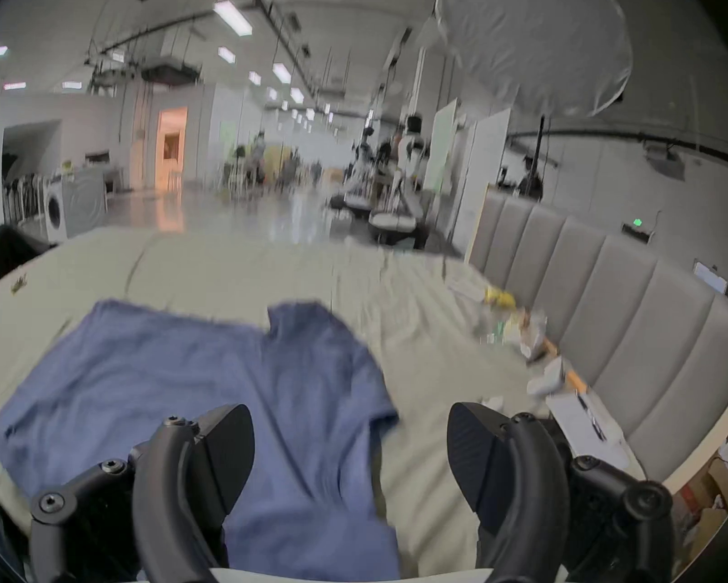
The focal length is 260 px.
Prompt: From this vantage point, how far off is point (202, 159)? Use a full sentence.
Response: Measured from the camera, point (202, 159) is 18.1 feet away.

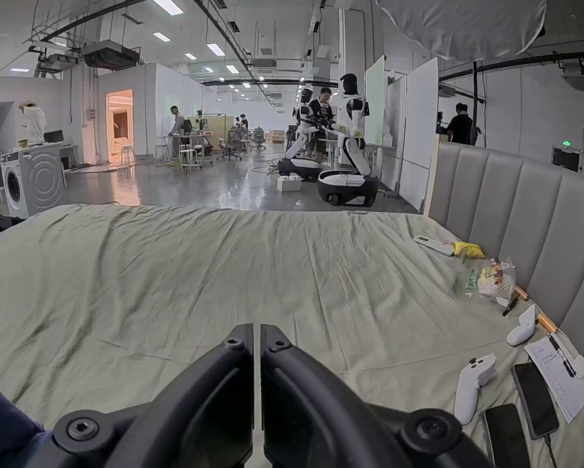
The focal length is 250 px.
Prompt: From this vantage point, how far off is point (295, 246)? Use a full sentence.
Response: Measured from the camera, point (295, 246) is 2.4 feet away.

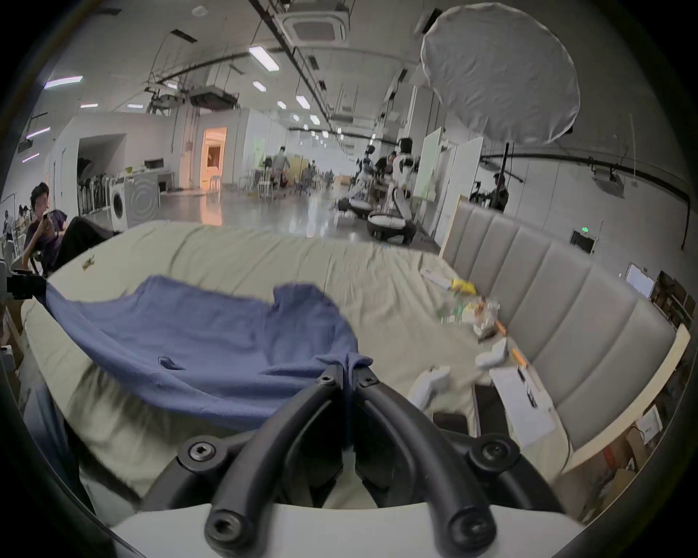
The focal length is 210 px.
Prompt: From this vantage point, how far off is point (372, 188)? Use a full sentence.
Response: Measured from the camera, point (372, 188) is 12.8 feet away.

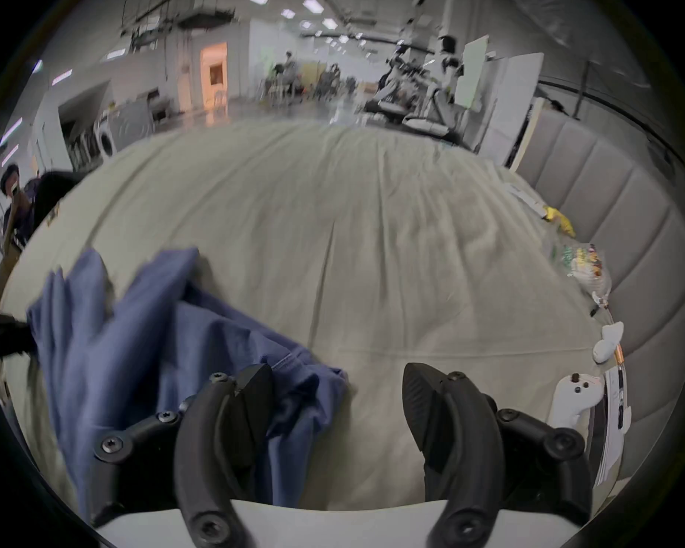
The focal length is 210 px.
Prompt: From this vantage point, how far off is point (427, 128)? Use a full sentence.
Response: Measured from the camera, point (427, 128) is 6.2 feet away.

